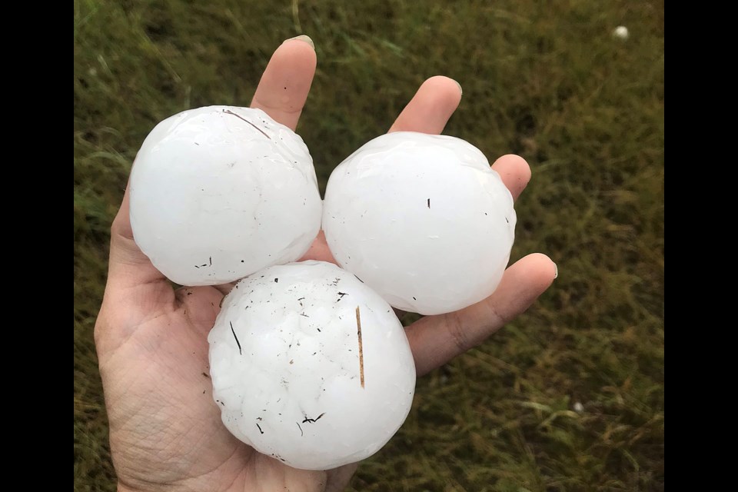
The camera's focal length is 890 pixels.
distance camera the wood splinter on hailstone
Give it in m.
0.265 metres
Wider than 0.14 metres? I mean the round ice ball at pixel 310,365.
no
Judging by the image, how wide do you think the hailstone with dark debris at pixel 222,195 is? Give it in m.
0.057 metres
How far off is the hailstone with dark debris at pixel 222,195 from the round ice ball at pixel 310,365? Give it in m.
0.057 metres
